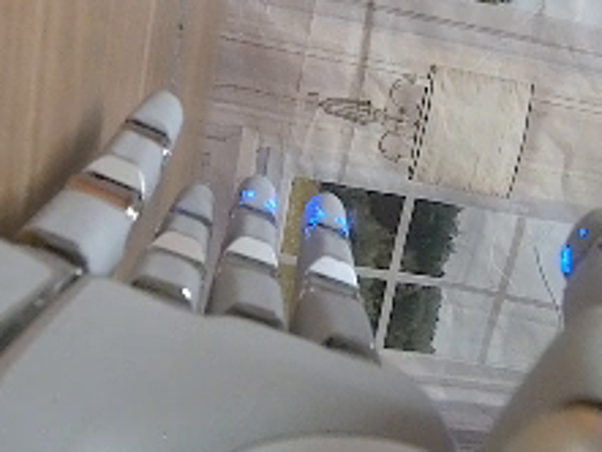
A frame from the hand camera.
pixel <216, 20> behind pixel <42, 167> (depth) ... 13.8 in
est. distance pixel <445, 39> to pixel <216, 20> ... 9.1 in
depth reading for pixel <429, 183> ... 24.9 in
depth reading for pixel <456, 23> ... 22.9 in
